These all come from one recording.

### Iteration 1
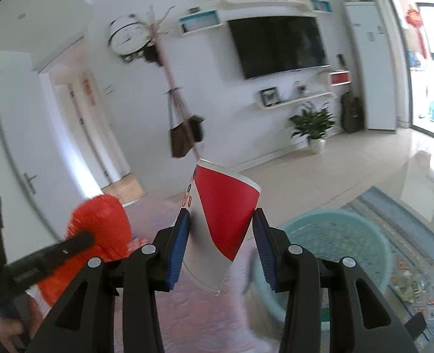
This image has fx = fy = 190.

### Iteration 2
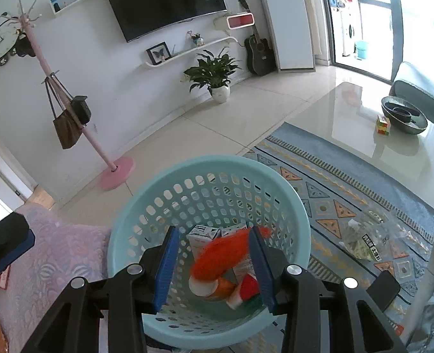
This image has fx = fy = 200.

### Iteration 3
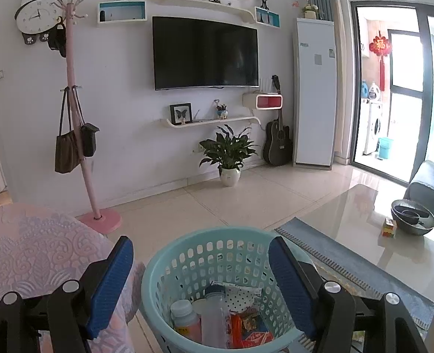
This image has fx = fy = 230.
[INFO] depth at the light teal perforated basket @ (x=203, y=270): 0.43 meters
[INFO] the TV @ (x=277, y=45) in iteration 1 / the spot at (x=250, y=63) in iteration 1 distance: 0.37 meters
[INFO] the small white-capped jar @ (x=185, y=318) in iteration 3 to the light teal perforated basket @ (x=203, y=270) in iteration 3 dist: 0.11 meters
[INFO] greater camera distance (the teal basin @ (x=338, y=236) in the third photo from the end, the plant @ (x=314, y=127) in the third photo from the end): the plant
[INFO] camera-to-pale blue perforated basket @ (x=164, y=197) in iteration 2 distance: 0.32 meters
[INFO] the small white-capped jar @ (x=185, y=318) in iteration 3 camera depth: 0.35 meters
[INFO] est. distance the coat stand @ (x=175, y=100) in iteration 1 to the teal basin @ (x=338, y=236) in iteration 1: 1.41 meters
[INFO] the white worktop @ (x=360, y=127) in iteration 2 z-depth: 0.63 meters
